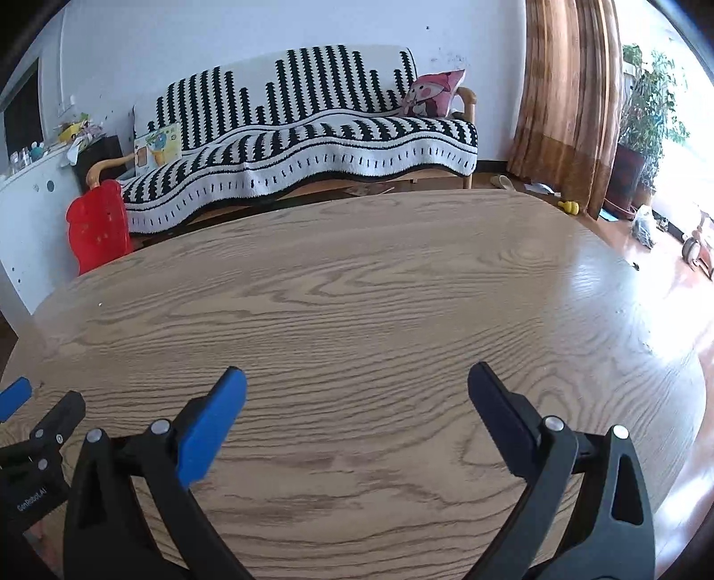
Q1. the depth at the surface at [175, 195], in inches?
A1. About 30.0 in.

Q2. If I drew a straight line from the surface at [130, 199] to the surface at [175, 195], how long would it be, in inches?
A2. About 8.2 in.

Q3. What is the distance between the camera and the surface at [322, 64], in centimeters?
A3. About 104.8 cm.

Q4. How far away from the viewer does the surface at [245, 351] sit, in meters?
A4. About 0.212 m.

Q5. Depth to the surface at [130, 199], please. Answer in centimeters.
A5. About 71.2 cm.

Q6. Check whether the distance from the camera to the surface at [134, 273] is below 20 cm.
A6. No.

